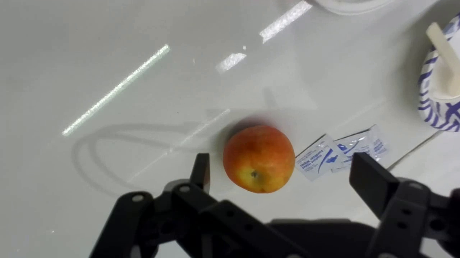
> Compute the depth of the apple in camera coordinates. Report lengths in centimetres. Number only.
26
> Planning a pinch grasp on the apple: how wide is it? Report lengths in centimetres. Number only.
8
